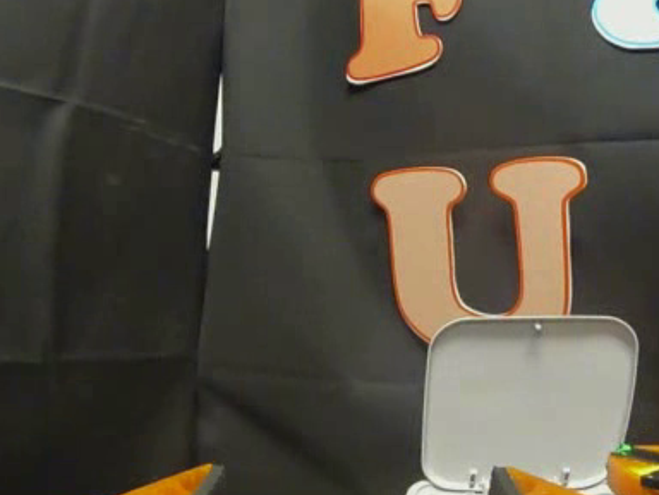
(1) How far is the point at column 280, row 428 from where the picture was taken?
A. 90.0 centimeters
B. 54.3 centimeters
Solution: A. 90.0 centimeters
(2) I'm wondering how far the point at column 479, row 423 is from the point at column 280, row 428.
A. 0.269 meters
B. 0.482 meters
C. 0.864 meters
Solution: B. 0.482 meters
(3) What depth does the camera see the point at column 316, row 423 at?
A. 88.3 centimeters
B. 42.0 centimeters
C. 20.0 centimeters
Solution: A. 88.3 centimeters
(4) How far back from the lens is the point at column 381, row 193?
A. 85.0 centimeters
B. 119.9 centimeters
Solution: A. 85.0 centimeters
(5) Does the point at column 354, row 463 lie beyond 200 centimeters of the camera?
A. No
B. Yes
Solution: A. No
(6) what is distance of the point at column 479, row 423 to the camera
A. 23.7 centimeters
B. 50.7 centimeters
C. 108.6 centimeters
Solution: B. 50.7 centimeters
